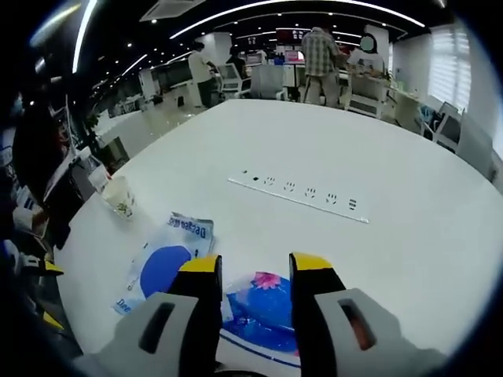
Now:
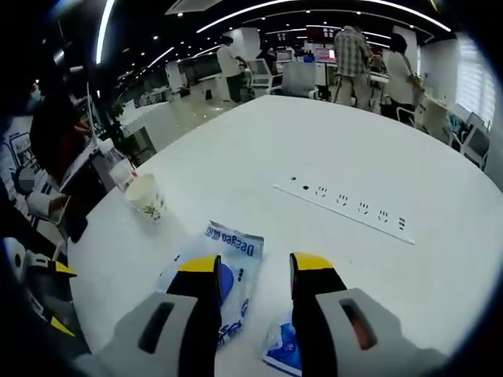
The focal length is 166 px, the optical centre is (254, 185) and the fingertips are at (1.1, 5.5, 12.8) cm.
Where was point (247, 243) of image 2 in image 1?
[200, 227]
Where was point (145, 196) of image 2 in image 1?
[118, 195]
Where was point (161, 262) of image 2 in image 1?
[132, 251]
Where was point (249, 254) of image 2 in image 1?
[202, 237]
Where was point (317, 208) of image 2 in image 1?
[267, 196]
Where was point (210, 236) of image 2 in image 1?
[172, 224]
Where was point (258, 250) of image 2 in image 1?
[208, 232]
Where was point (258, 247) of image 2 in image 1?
[209, 229]
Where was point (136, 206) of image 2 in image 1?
[112, 206]
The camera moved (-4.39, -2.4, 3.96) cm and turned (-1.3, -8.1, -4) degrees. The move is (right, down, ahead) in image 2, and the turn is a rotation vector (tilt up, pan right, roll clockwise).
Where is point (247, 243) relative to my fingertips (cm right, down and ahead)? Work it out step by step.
Same point in image 1: (200, 227)
Lens distortion: too large to triangulate
Depth by eye ≈ 21.1 cm
Right of the camera ≈ -0.9 cm
Down from the camera ≈ 7.8 cm
From the fingertips = (right, down, depth) − fingertips = (-0.9, 7.8, 21.1) − (1.1, 5.5, 12.8) = (-2.0, 2.3, 8.3) cm
Is that point where the fingertips would close? no
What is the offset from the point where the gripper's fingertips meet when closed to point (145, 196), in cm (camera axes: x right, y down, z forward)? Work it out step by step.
Same point in image 1: (118, 195)
Lens distortion: too large to triangulate
Depth by eye ≈ 23.8 cm
Right of the camera ≈ -18.5 cm
Down from the camera ≈ 2.0 cm
From the fingertips = (right, down, depth) − fingertips = (-18.5, 2.0, 23.8) − (1.1, 5.5, 12.8) = (-19.6, -3.5, 11.0) cm
Is that point where the fingertips would close? no
